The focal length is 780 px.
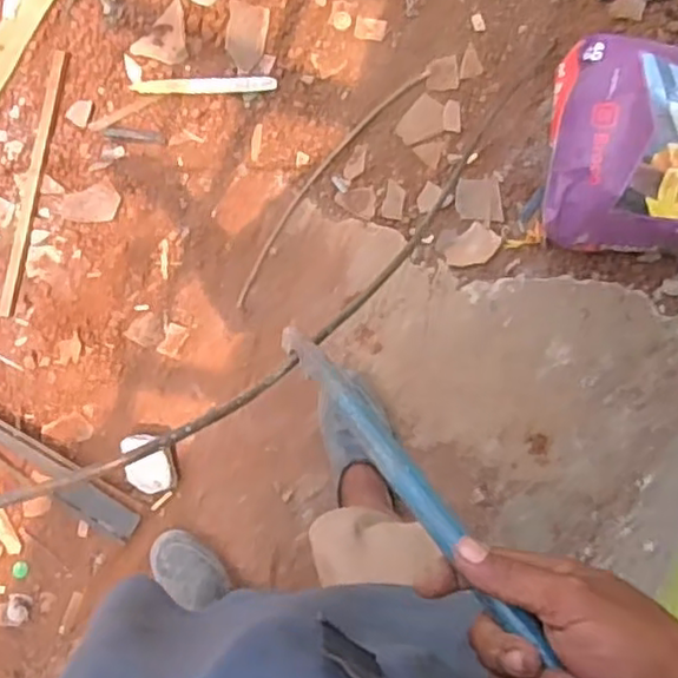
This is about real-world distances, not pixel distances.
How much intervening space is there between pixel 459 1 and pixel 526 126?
0.26 metres

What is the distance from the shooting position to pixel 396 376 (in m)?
1.33

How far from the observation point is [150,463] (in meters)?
1.31

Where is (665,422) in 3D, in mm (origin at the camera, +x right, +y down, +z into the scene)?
(522, 131, 1307)

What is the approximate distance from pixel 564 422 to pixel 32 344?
911 millimetres

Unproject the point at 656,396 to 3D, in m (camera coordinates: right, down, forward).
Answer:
(0.515, 0.091, 1.321)

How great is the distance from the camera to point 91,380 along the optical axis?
132.8cm

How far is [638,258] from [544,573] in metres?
1.02

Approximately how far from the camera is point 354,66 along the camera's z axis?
4.459 feet

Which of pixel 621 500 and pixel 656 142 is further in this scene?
pixel 621 500

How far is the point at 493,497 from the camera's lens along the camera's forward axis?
4.318ft

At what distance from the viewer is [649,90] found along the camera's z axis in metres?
1.17

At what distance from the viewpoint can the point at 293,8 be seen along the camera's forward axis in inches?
53.02

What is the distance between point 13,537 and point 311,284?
2.196 feet

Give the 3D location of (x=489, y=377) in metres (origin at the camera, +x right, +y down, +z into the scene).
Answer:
(0.248, 0.062, 1.320)

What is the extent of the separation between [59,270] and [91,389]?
219mm

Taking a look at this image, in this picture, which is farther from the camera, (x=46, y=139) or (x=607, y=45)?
(x=46, y=139)

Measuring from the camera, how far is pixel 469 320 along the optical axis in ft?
4.35

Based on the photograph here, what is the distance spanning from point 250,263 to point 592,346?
59.1cm

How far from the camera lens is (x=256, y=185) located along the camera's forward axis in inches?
52.97

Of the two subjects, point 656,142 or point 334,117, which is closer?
point 656,142
